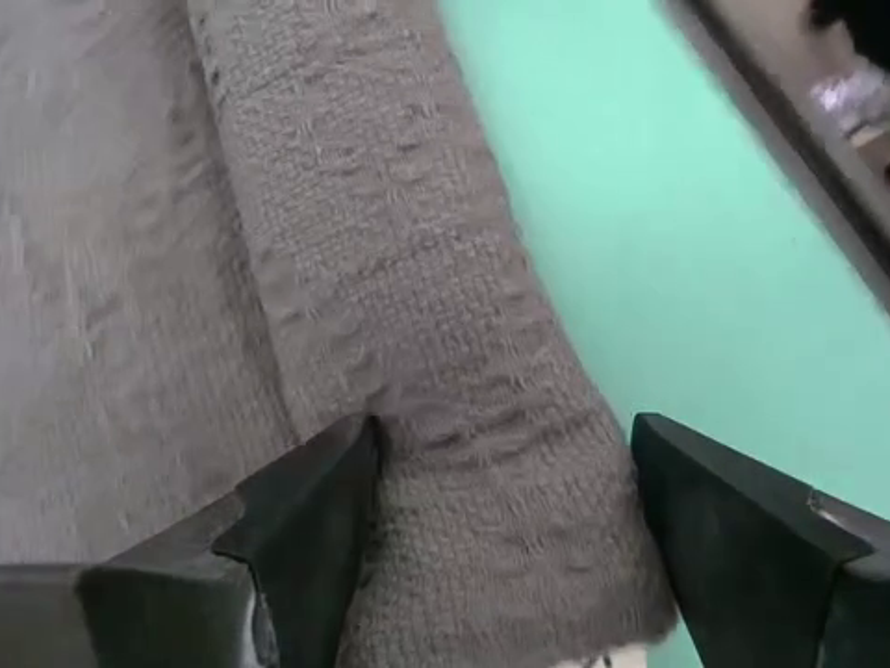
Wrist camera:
**Question:** What's the left-right and up-down distance between where the gripper is pointing and the low roll seen at (423, 316)?
**Answer:** Getting the TCP in line with the low roll seen at (423, 316) takes 0.5in left and 0.9in up.

